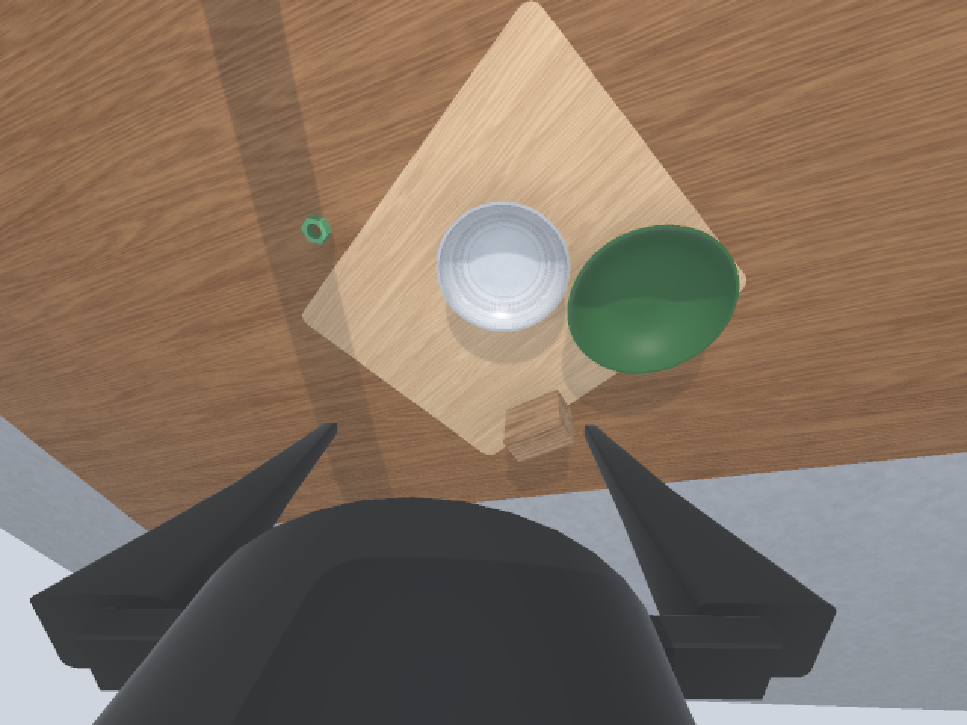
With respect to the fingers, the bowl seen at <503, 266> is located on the right.
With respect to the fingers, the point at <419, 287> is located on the left.
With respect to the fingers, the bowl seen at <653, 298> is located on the right.
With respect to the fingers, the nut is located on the left.
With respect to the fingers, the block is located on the right.
